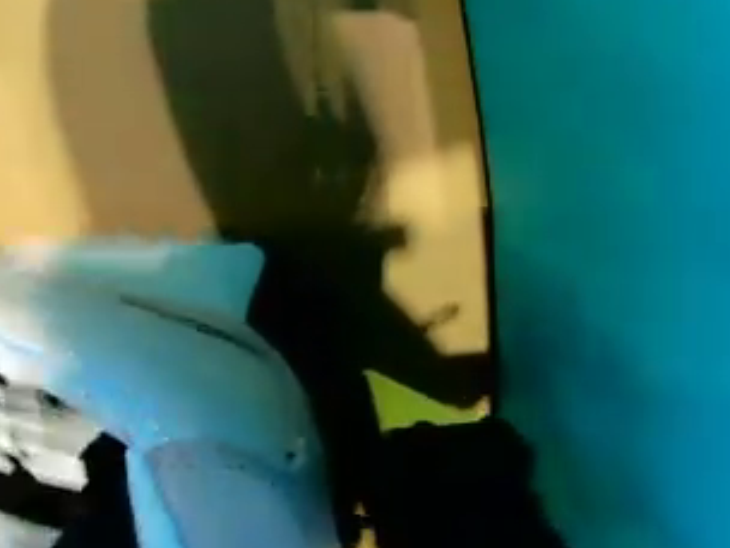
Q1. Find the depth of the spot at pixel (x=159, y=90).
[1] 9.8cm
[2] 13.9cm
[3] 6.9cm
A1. [2] 13.9cm

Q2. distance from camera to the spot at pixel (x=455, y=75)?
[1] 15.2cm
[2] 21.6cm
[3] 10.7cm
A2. [1] 15.2cm

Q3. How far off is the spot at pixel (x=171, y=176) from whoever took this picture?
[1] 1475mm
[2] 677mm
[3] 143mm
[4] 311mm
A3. [3] 143mm

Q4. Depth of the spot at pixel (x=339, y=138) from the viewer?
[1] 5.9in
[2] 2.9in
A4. [1] 5.9in

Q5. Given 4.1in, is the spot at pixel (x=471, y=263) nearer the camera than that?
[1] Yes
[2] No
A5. [2] No

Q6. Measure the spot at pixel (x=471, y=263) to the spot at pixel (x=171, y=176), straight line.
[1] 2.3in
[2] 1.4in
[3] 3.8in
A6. [3] 3.8in

